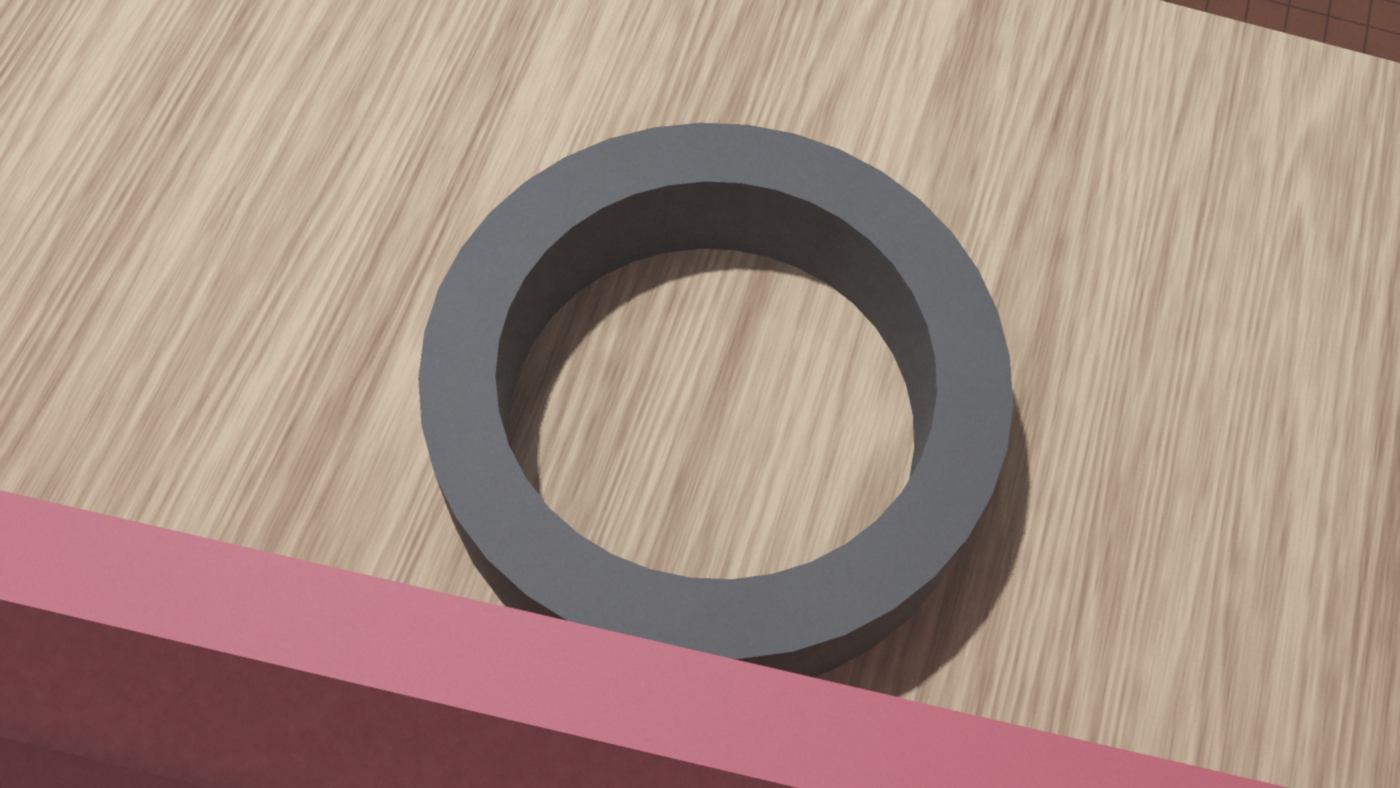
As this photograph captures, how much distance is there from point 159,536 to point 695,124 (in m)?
0.16

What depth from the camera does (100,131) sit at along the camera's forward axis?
29.0 cm

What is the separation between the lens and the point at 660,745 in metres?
0.12

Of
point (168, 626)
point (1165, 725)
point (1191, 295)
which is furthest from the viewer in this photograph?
point (1191, 295)

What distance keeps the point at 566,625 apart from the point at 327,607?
0.070 ft

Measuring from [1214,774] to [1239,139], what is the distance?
0.680 feet

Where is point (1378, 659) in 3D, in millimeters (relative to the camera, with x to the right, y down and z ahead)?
(120, 47, 251)

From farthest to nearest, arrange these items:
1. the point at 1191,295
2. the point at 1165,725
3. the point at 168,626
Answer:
the point at 1191,295, the point at 1165,725, the point at 168,626

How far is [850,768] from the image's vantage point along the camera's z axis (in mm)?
121

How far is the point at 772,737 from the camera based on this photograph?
0.401 feet

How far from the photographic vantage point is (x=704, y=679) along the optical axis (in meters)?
0.12

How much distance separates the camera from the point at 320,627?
0.410 feet

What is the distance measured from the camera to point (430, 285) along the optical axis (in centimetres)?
27.7

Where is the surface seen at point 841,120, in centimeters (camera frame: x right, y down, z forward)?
(3.0, -5.7, 29.7)

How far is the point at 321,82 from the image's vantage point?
29.7 cm

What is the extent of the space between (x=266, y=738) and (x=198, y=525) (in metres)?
0.10

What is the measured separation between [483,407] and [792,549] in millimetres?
61

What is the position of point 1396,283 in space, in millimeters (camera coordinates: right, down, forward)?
(139, -22, 284)

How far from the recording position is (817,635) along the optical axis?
8.86 inches

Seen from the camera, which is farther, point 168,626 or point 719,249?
point 719,249

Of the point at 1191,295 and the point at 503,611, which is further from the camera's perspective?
the point at 1191,295

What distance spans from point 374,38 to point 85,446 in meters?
0.10
